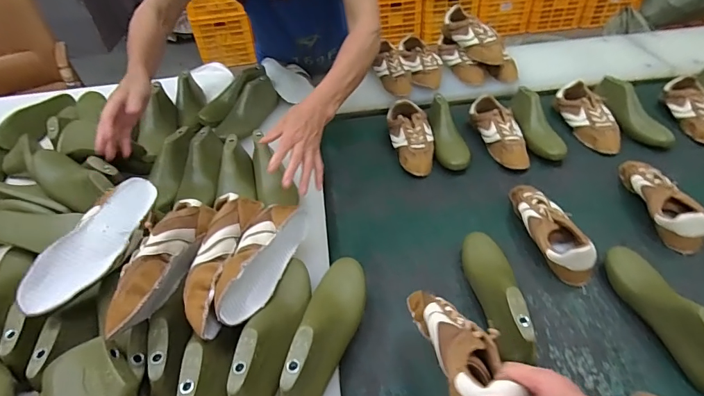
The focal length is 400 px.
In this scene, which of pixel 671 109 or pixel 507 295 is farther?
pixel 671 109

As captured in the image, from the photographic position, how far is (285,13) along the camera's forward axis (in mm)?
988

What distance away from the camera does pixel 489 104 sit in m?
1.048

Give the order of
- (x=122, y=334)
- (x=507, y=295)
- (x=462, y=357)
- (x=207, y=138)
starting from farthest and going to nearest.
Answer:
(x=207, y=138) > (x=507, y=295) > (x=122, y=334) > (x=462, y=357)

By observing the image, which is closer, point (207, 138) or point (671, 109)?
point (207, 138)

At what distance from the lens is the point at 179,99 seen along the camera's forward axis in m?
1.071

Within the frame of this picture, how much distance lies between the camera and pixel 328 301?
0.610 m

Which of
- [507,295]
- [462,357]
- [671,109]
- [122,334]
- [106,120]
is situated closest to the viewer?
[462,357]

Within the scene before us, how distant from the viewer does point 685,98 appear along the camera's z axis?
1.017 m

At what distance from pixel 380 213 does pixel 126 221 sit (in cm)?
46.9

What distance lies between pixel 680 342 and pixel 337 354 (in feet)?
1.616

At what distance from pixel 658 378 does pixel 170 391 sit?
68.2cm

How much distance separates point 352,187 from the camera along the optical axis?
0.931 metres

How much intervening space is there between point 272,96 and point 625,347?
951 mm

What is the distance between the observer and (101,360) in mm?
497

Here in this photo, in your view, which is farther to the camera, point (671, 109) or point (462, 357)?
point (671, 109)

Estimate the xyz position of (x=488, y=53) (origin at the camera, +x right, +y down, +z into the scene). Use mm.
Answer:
(374, -395, 1106)

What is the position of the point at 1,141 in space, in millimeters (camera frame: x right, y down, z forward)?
(-868, -140, 1000)

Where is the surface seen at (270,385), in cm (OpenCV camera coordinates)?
(-11.1, 25.5, 54.9)

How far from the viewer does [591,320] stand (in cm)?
65.8

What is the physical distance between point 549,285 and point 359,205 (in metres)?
0.398

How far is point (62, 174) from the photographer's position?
0.820 metres

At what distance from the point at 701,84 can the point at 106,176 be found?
1.442 meters
